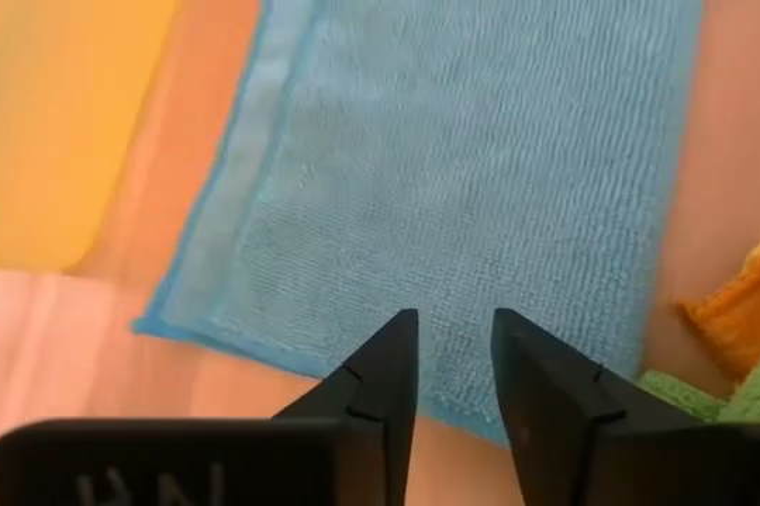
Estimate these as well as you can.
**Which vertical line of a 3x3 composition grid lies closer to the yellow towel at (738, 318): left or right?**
right

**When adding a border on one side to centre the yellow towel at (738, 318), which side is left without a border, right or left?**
left

